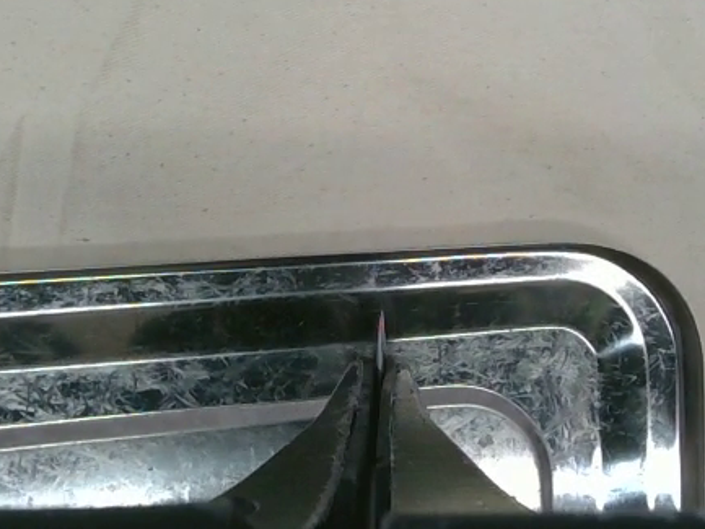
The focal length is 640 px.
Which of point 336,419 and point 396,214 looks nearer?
point 336,419

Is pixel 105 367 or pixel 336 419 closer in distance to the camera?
pixel 336 419

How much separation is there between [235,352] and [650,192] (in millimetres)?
110

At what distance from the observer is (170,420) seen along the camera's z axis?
0.487 ft

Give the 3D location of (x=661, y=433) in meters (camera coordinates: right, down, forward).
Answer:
(0.079, 0.043, 0.154)

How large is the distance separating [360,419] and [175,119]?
0.266 feet

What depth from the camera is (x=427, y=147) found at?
0.150m

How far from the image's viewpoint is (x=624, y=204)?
0.154m

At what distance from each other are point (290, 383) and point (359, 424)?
4.8 centimetres

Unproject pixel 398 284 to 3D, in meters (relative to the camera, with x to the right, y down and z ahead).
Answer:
(0.011, 0.005, 0.149)

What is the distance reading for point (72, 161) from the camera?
145 millimetres

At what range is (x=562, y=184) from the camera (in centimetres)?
15.3

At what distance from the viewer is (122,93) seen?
14.5 cm

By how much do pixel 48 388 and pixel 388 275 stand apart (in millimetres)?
79

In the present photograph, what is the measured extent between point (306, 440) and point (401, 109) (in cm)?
8.3

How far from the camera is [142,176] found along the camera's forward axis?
146 millimetres

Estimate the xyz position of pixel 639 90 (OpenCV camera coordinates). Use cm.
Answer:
(7.2, -4.4, 15.3)

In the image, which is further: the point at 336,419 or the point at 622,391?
the point at 622,391

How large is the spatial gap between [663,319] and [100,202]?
13.7cm

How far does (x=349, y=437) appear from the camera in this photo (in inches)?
3.89

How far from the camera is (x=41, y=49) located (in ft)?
0.470
